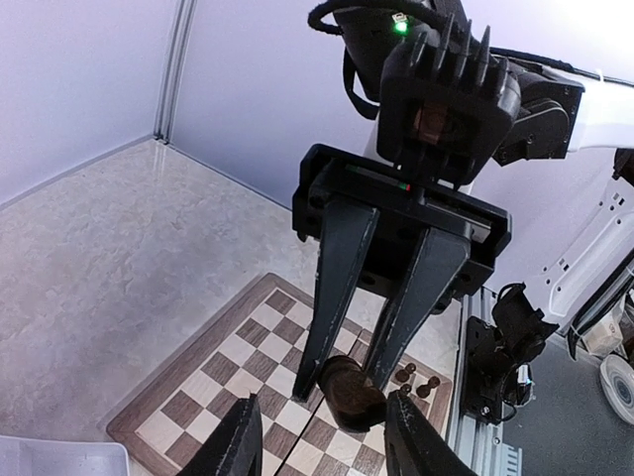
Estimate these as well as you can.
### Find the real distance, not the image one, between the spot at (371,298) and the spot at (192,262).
269 mm.

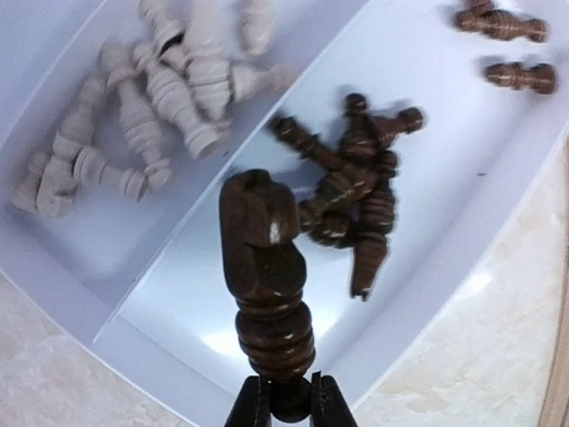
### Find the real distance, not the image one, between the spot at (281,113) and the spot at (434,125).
72 mm.

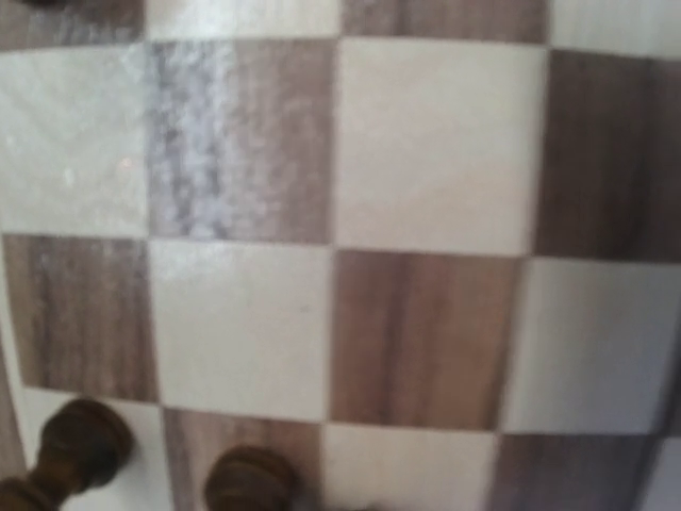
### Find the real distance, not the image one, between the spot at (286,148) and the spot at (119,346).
46 mm.

